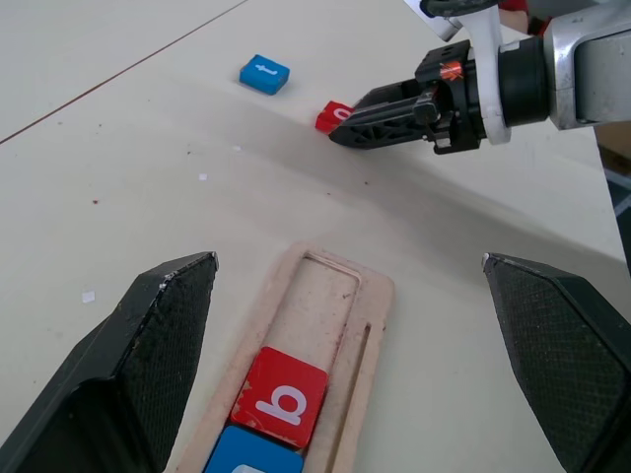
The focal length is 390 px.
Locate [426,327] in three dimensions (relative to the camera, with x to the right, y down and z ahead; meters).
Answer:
(0.057, 0.046, 0.198)

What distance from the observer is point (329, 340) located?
0.592 feet

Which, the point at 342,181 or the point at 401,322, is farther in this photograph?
the point at 342,181

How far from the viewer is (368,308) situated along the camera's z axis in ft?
0.633

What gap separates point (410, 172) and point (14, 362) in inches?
9.48

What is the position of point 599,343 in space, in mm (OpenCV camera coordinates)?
(45, 17, 61)

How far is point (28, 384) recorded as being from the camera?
0.141 metres

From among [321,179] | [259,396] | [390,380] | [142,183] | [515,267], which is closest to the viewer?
[515,267]

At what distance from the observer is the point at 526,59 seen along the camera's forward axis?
0.200m

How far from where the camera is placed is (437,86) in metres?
0.217

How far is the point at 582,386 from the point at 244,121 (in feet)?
0.804

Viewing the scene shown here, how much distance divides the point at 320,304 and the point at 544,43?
0.175 meters

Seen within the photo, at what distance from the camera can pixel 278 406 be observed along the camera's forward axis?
147 millimetres

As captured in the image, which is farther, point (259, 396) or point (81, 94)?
point (81, 94)

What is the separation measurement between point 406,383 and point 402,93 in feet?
0.582

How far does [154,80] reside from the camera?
266 mm

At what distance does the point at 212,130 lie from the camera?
251 mm

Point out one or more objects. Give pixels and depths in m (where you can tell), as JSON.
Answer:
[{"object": "blue block", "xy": [252, 459]}, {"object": "wooden tray", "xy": [370, 306], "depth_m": 0.194}]
